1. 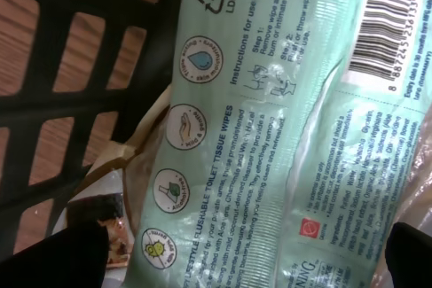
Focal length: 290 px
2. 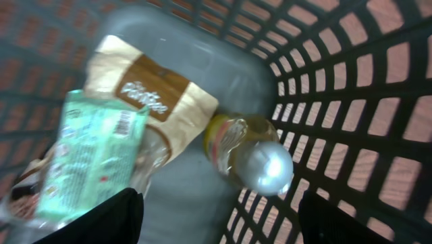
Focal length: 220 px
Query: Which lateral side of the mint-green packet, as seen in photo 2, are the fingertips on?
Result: right
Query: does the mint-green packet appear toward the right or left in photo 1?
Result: right
